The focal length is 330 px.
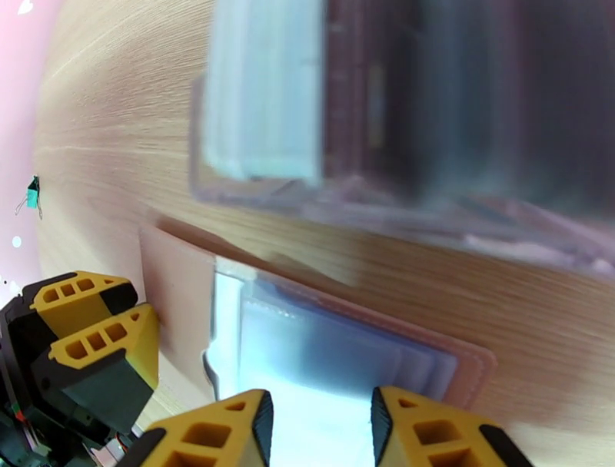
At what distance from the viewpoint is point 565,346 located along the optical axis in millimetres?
66

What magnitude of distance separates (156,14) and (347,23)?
0.397 ft

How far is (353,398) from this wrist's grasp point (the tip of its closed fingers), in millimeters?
18

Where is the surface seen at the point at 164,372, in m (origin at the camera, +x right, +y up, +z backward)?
(-0.099, -0.085, -0.178)

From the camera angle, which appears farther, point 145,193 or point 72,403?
point 145,193

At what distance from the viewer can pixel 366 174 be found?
3.39 inches

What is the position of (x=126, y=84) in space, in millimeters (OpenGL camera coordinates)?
(-109, 90, -143)

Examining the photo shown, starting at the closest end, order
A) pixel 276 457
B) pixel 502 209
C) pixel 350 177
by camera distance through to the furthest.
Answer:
pixel 502 209, pixel 350 177, pixel 276 457

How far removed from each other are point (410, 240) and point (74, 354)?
141mm

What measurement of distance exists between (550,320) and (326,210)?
7.4cm

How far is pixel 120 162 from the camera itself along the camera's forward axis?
15.6 cm

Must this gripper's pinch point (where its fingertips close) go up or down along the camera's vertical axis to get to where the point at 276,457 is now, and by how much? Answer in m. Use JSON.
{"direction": "down", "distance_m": 0.061}

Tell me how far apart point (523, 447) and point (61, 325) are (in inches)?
8.33

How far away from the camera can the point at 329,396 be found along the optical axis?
0.354ft

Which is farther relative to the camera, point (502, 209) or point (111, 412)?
point (111, 412)

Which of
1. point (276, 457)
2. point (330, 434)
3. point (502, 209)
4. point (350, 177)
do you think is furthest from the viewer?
point (276, 457)

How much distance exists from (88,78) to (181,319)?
0.20 metres

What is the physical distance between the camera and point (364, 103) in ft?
0.27

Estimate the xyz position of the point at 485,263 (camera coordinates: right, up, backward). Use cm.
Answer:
(4.4, -0.6, -7.6)

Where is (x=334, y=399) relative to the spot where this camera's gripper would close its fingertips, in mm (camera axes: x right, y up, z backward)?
(4, -8, -17)

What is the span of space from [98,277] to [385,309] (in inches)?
5.93

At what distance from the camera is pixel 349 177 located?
8.9cm

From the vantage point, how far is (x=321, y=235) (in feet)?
0.32

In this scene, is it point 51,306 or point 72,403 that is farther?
point 51,306

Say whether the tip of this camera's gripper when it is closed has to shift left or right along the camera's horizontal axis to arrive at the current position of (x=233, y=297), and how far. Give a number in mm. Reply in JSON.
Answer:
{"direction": "left", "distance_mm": 35}

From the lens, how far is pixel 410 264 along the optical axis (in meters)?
0.09

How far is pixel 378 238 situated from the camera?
0.09m
